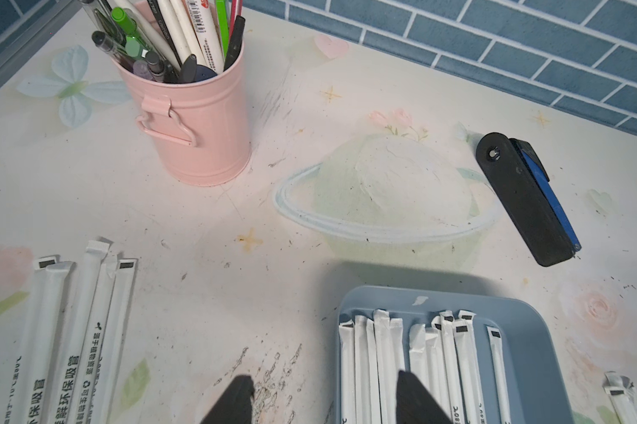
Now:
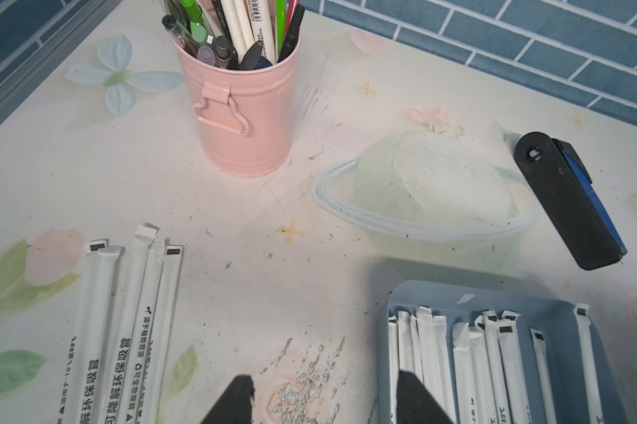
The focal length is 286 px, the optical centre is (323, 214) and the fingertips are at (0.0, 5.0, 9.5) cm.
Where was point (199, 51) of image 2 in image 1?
[134, 65]
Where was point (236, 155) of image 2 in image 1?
[189, 166]
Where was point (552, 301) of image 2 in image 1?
[506, 299]
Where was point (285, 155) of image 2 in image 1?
[245, 163]
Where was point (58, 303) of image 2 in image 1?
[4, 323]
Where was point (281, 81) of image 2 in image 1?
[225, 92]
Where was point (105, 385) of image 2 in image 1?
[51, 405]
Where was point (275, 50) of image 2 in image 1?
[221, 60]
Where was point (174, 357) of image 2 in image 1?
[125, 372]
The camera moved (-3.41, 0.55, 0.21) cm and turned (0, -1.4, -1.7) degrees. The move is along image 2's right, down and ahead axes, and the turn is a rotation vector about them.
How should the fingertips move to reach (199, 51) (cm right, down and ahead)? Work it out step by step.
Match in image 1: (134, 65)
Lens distortion: small
With the camera's turn undone = (134, 65) rotated by (0, 1.4, 1.7) degrees = (148, 62)
Disparity in x = 148 - 199 = -51 px
Pixels from centre = 148 - 323 = -175 px
Depth = (focal length * move right - pixels from centre * move ahead) / disparity = (286 * (-3.41) - (-175) * 0.21) / (-51) = (-975.26 - (-36.75)) / (-51) = -938.51 / (-51) = 18.4 cm
Right of the camera ≈ -8.0 cm
Down from the camera ≈ -9.8 cm
Offset = (right, down, depth) - fingertips = (-8.0, -9.8, 18.4) - (0.0, 5.0, 9.5) = (-8.0, -14.8, 8.9) cm
Would the fingertips close on that exact spot? no
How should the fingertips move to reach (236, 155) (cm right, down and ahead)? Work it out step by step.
Match in image 1: (189, 166)
Lens distortion: small
With the camera's turn undone = (189, 166) rotated by (0, 1.4, 1.7) degrees = (199, 163)
Disparity in x = 199 - 236 = -37 px
Pixels from centre = 199 - 323 = -124 px
Depth = (focal length * move right - pixels from centre * move ahead) / disparity = (286 * (-3.41) - (-124) * 0.21) / (-37) = (-975.26 - (-26.04)) / (-37) = -949.22 / (-37) = 25.7 cm
Right of the camera ≈ -7.8 cm
Down from the camera ≈ -4.9 cm
Offset = (right, down, depth) - fingertips = (-7.8, -4.9, 25.7) - (0.0, 5.0, 9.5) = (-7.8, -9.9, 16.2) cm
Would the fingertips close on that exact spot? no
